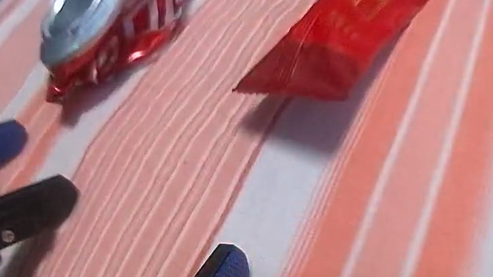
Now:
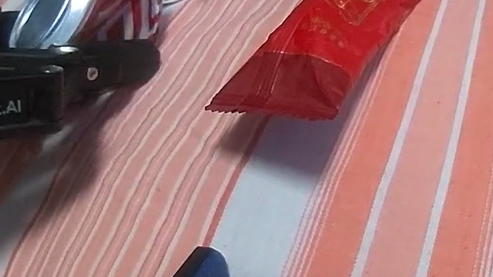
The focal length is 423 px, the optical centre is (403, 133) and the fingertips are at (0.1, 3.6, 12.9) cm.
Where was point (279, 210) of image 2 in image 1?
[293, 183]
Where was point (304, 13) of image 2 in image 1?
[322, 9]
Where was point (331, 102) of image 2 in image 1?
[343, 87]
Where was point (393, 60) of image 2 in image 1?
[401, 52]
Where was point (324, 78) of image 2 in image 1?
[338, 66]
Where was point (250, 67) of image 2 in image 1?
[273, 55]
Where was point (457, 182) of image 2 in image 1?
[453, 164]
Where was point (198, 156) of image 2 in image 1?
[223, 134]
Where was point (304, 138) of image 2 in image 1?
[318, 117]
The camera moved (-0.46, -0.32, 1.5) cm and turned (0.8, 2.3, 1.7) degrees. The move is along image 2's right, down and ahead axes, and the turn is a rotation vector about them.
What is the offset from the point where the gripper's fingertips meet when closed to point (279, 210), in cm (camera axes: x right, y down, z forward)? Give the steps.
Same point in image 1: (293, 183)
Lens distortion: too large to triangulate
Depth by eye ≈ 12.1 cm
Right of the camera ≈ -3.7 cm
Down from the camera ≈ 2.3 cm
From the fingertips = (right, down, depth) − fingertips = (-3.7, 2.3, 12.1) − (0.1, 3.6, 12.9) = (-3.8, -1.3, -0.8) cm
Between the fingers? maybe
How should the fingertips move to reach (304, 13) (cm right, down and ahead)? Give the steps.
Same point in image 1: (322, 9)
Lens distortion: small
Corrected for the turn = (322, 9) rotated by (-0.8, -2.3, -1.7) degrees = (301, 17)
Disparity in y = 17 − 13 = 4 px, too small to triangulate
Depth by eye ≈ 12.5 cm
Right of the camera ≈ -3.1 cm
Down from the camera ≈ -3.7 cm
From the fingertips = (right, down, depth) − fingertips = (-3.1, -3.7, 12.5) − (0.1, 3.6, 12.9) = (-3.2, -7.3, -0.4) cm
Between the fingers? no
